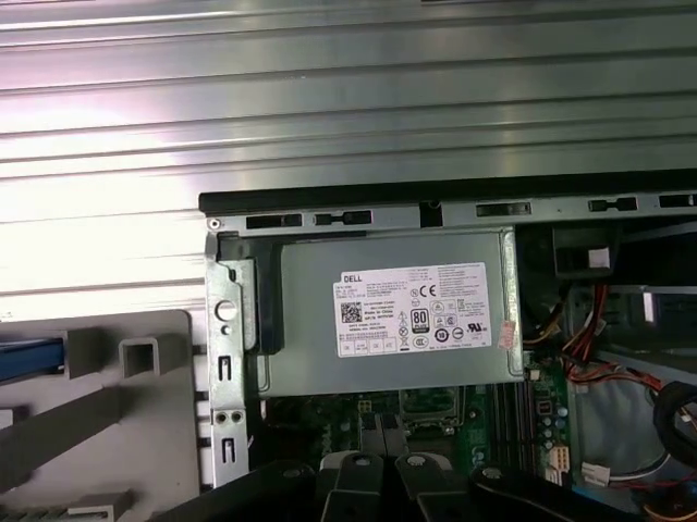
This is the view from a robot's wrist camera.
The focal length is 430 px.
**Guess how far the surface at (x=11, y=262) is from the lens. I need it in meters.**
0.373 m

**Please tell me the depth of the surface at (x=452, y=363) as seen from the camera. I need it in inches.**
8.5 in

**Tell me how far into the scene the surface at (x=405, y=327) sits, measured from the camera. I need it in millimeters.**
216 mm

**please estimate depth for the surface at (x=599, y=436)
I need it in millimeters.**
366 mm

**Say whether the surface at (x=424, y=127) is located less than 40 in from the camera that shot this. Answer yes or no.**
Yes

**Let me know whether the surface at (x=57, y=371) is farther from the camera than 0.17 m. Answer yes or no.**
Yes

